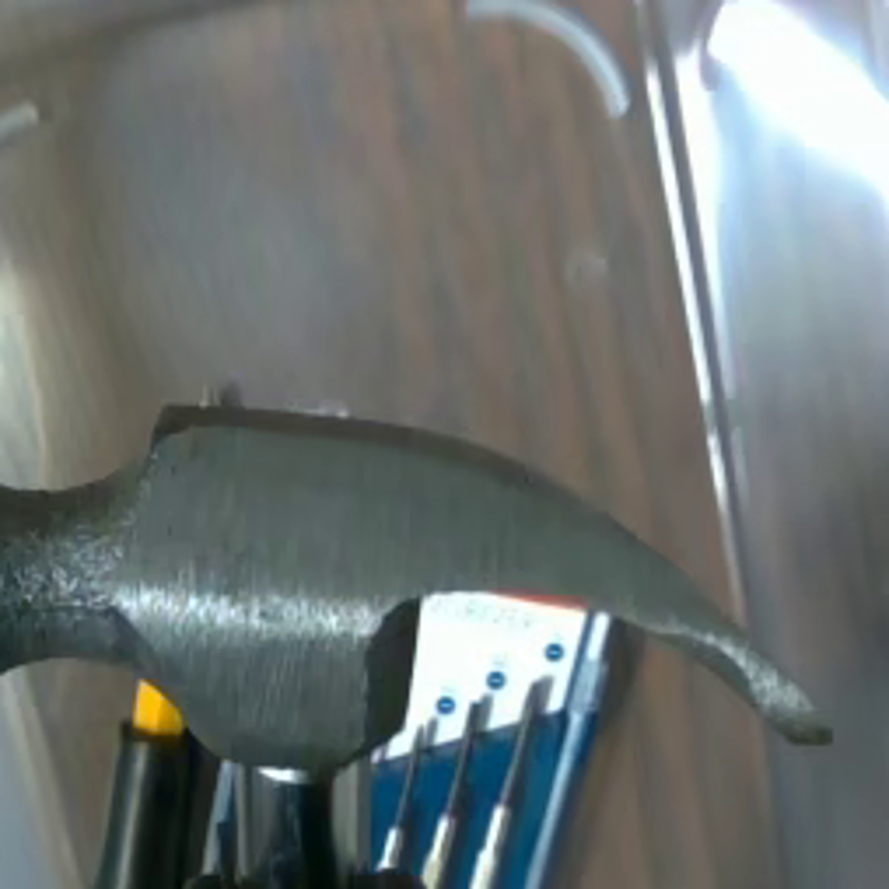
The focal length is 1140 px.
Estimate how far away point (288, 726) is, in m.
0.078
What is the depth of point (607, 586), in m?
0.079
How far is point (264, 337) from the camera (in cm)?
24.2
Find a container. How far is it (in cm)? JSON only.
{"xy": [530, 187], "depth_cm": 23.3}
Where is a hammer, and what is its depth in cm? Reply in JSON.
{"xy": [225, 572], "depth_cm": 7.5}
